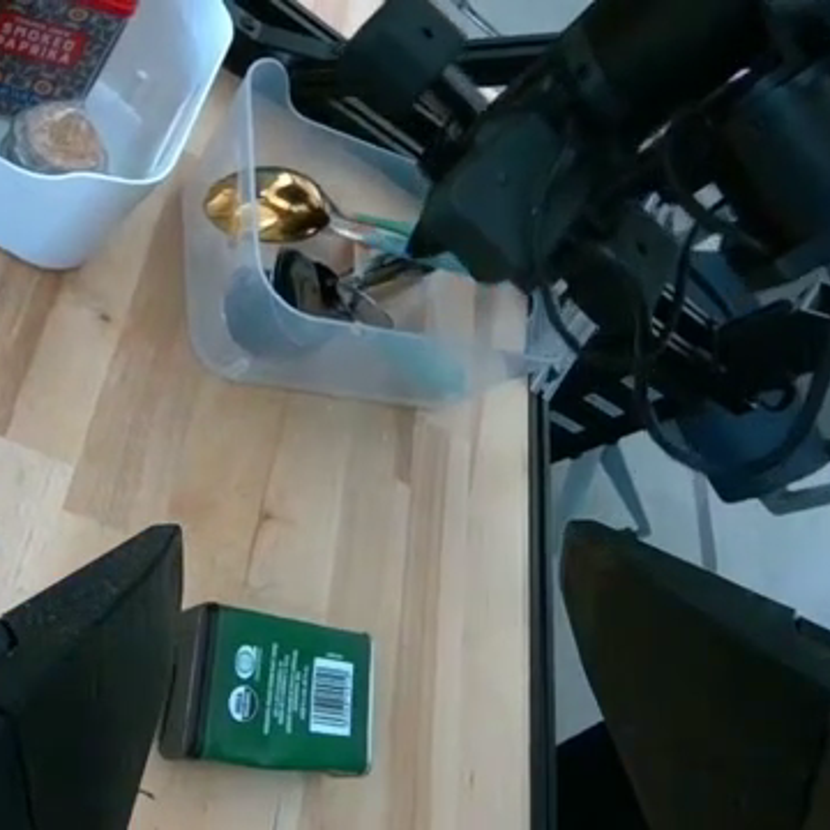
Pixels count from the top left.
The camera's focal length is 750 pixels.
Camera frame vertical offset sign from the gripper axis for the tin near column 270, row 688: Down
left/right shift for the tin near column 270, row 688: 25mm to the left
the tin near column 270, row 688 forward separation from the jaw tips along the gripper's pointing direction: 143mm
